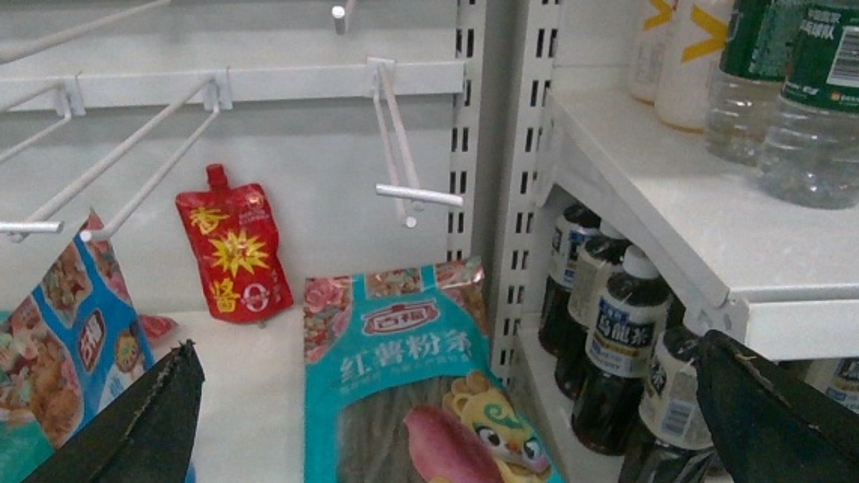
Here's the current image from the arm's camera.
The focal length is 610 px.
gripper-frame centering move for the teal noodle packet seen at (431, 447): 0.022 metres to the right, then 0.298 metres down
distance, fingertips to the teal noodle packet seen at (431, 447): 0.381 metres
